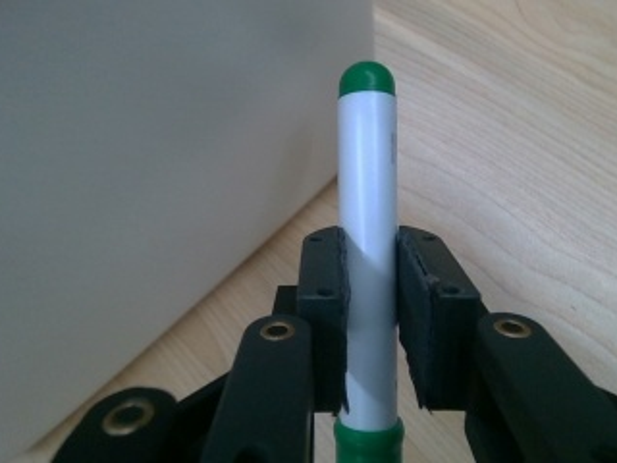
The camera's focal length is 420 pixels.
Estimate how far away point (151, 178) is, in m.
0.10
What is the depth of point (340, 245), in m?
0.10
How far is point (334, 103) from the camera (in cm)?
14.5
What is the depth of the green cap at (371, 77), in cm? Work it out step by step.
Physical size ≈ 1.2 cm
Edges: (341, 79), (391, 77)
Size in the image = √((391 - 341)² + (79 - 77)²) = 50 px
Depth = focal length × physical size / size in the image = 420 × 1.2 / 50 = 10.1 cm
